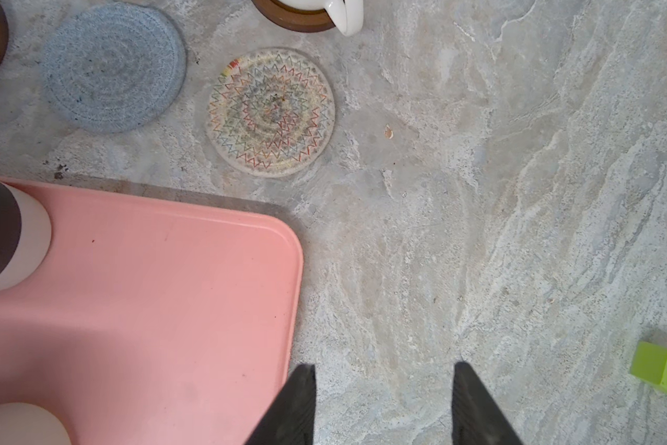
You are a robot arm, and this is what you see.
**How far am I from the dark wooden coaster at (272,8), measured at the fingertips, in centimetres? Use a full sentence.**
The dark wooden coaster at (272,8) sits 30.4 cm from the gripper's fingertips.

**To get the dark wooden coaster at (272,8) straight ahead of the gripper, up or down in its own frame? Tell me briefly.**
Move up.

